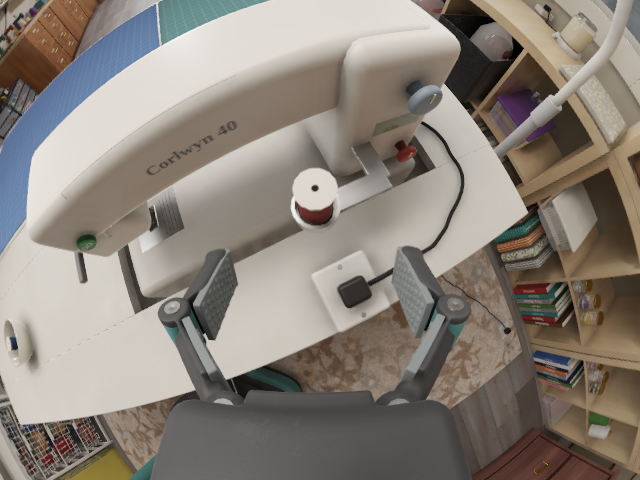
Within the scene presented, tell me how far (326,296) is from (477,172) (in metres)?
0.288

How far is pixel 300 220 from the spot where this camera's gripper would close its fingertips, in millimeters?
91

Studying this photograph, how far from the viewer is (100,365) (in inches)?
10.65

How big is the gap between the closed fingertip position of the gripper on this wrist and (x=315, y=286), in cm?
16.7

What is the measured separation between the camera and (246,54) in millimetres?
131

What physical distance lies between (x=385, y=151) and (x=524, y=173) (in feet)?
2.683

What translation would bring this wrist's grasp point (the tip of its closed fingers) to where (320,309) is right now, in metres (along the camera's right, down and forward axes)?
(0.004, 0.066, 0.157)

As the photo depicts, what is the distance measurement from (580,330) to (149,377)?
139.0cm

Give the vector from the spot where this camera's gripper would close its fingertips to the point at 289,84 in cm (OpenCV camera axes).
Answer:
(-1.7, -11.9, 1.2)

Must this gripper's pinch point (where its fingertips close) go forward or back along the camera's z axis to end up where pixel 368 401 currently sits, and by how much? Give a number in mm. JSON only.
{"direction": "back", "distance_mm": 83}

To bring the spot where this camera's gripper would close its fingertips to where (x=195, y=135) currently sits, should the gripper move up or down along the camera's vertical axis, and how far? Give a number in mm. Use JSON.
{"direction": "up", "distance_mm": 87}

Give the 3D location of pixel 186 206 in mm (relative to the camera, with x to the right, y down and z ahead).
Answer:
(-183, -46, 315)

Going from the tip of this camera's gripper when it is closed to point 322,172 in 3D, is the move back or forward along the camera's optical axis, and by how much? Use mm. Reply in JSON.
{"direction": "forward", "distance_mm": 49}

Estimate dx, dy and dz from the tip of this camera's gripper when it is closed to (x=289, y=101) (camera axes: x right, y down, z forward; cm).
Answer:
(-1.9, -11.6, 2.9)

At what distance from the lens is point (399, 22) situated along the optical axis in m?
0.139

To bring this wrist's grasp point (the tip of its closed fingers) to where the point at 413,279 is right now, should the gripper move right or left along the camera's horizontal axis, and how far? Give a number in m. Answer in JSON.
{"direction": "right", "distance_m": 0.046}

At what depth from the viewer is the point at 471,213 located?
1.029 ft

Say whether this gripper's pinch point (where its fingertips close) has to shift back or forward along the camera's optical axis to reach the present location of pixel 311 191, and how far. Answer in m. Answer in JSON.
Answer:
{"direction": "forward", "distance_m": 0.046}

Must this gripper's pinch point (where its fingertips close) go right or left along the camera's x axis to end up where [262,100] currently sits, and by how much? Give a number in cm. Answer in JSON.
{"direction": "left", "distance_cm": 3.5}

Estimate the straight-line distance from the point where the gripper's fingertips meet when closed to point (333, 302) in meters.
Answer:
0.140
